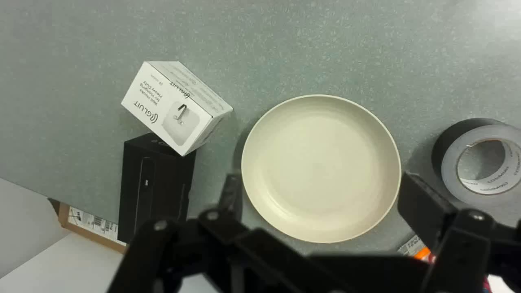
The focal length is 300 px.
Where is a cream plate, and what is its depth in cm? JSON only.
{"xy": [321, 134], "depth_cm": 49.3}
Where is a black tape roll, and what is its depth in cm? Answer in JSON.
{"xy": [452, 174], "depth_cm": 41.5}
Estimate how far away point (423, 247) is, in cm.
48.9
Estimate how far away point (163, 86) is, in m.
0.450
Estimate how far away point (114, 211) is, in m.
0.657
